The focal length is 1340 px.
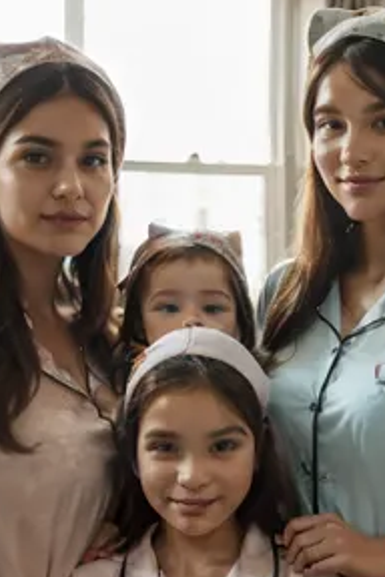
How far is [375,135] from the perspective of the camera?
5.65 feet

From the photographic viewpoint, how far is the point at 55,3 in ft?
13.5

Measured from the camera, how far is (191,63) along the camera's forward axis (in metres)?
4.28

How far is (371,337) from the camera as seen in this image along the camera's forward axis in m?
1.76

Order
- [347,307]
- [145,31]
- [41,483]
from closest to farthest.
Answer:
[41,483], [347,307], [145,31]

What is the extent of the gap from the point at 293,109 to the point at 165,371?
9.21 ft

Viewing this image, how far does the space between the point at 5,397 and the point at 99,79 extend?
42cm

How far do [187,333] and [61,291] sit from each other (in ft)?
0.68

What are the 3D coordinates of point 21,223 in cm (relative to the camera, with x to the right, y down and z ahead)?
(-20, -8, 162)

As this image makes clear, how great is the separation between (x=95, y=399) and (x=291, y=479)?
28 cm

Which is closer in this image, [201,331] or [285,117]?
[201,331]

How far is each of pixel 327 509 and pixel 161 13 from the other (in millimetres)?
2772

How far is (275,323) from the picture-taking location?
1910 mm

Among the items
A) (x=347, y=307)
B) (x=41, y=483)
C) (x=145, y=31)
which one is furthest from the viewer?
(x=145, y=31)

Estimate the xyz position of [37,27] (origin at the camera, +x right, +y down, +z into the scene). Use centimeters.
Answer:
(-46, -77, 410)

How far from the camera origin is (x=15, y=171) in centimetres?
161

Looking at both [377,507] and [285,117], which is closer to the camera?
[377,507]

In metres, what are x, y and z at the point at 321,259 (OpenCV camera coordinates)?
(0.18, -0.04, 1.89)

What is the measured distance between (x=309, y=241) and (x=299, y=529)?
0.46 meters

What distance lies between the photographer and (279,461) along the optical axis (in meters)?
1.72

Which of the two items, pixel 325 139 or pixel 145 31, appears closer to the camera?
pixel 325 139

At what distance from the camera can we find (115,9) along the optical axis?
165 inches

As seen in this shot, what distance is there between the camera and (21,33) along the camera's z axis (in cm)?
410
